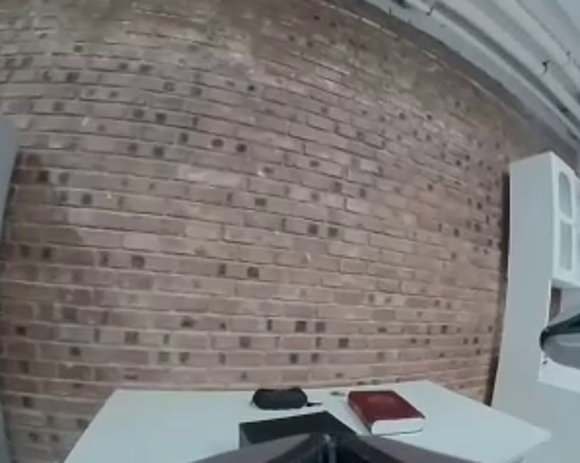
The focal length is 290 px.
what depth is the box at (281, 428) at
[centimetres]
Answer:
48.2
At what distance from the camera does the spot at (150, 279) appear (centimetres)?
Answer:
87.4
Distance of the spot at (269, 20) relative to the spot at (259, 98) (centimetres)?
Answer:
39.0
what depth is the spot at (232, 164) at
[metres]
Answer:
1.004
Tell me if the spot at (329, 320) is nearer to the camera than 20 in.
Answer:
no
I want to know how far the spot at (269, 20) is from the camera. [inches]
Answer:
44.3
